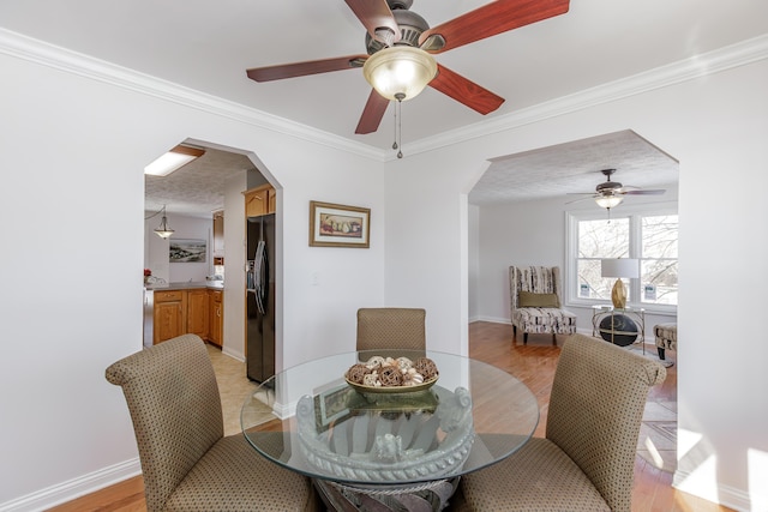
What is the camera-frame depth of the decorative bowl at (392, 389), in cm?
144.6
